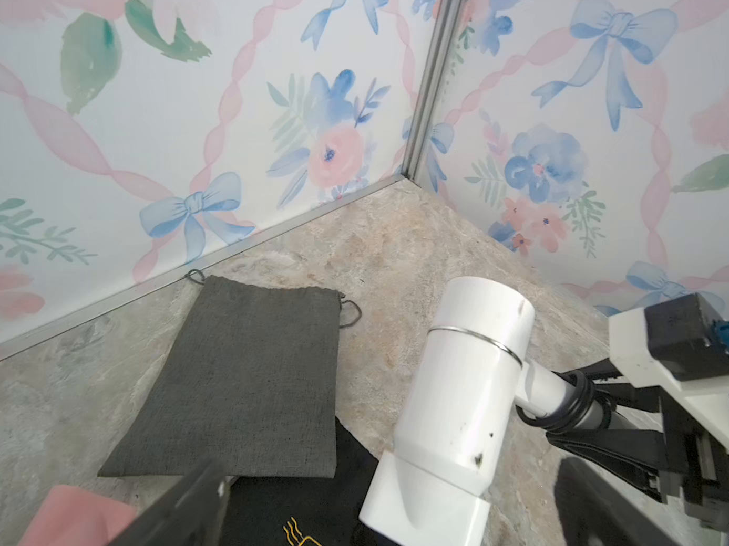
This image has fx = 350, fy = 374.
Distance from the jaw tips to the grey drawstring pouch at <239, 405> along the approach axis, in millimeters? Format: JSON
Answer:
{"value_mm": 220}
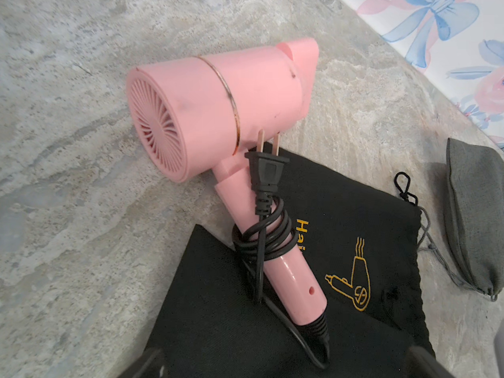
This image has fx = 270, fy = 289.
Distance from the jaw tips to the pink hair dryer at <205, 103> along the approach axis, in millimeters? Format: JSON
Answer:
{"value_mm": 98}
